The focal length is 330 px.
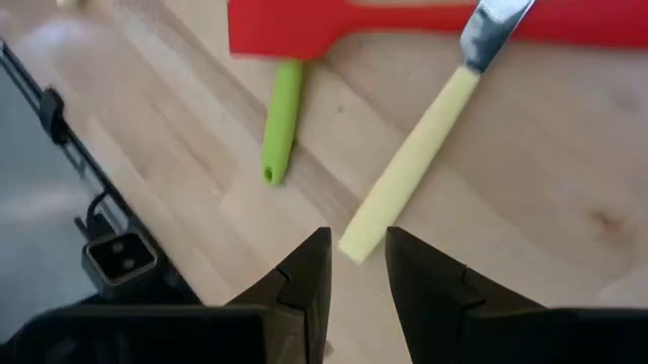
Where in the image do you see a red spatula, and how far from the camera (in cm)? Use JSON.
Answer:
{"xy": [334, 29], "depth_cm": 15.3}

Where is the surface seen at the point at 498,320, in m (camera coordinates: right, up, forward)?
(0.026, -0.020, 0.048)

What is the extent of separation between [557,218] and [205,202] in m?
0.229

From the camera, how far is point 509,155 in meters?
0.144

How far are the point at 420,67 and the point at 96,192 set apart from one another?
0.358 metres

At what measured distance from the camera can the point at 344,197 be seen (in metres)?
0.193

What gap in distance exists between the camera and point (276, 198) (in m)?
0.219

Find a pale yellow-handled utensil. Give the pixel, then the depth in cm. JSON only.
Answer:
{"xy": [406, 166], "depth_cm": 15.7}

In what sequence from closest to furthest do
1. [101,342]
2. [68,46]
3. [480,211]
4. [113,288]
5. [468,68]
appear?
[101,342], [468,68], [480,211], [113,288], [68,46]

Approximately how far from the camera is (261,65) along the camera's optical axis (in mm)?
200

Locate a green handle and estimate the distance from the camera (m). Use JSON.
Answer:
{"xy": [281, 120], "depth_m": 0.188}

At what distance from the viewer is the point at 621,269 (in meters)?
0.133

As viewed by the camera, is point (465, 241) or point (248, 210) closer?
point (465, 241)

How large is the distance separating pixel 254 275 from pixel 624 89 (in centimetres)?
23.3

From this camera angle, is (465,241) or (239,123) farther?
(239,123)

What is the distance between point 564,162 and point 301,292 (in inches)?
5.10

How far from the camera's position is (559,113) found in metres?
0.131

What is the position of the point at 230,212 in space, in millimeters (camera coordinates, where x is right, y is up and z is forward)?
(-71, -22, 246)

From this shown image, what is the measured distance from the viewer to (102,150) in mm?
321

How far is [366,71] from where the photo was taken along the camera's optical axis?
0.168 meters
